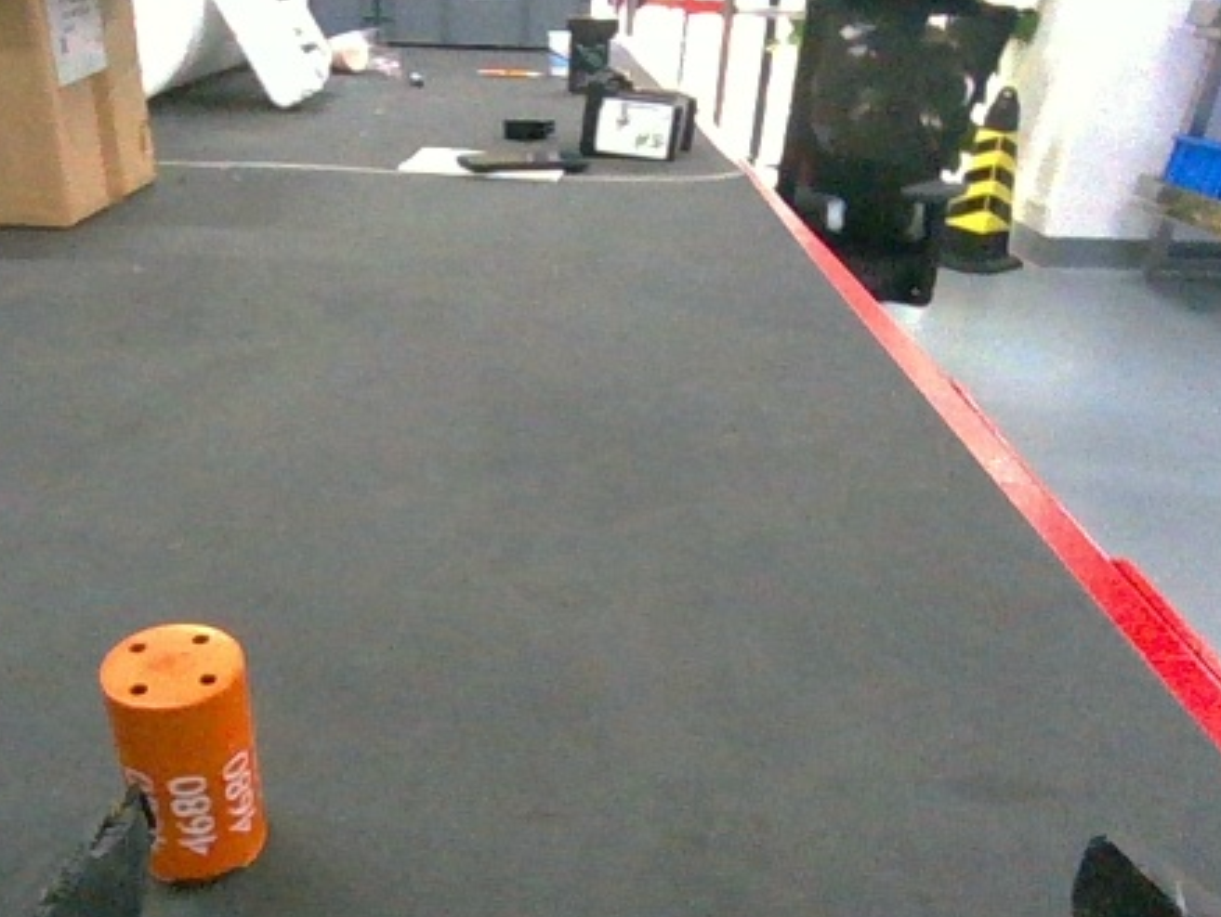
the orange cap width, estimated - 4cm
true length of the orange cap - 9cm
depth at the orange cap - 36cm
